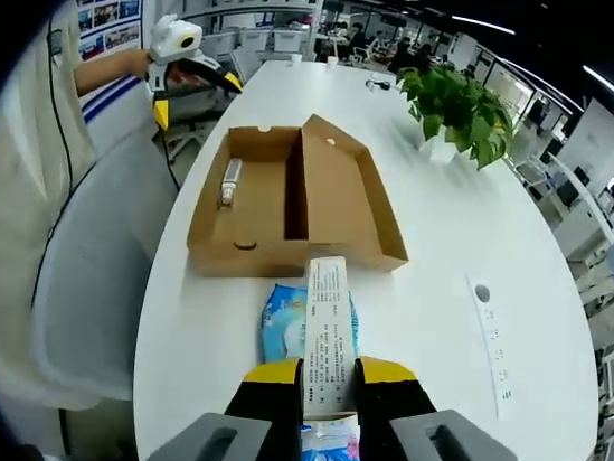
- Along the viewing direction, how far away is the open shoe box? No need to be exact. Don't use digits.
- Forty-two centimetres
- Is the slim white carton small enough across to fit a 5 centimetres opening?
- Yes
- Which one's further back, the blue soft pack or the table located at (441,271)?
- The table
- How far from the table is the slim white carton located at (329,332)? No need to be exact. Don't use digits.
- Thirty-four centimetres
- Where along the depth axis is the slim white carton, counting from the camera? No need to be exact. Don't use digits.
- Thirteen centimetres
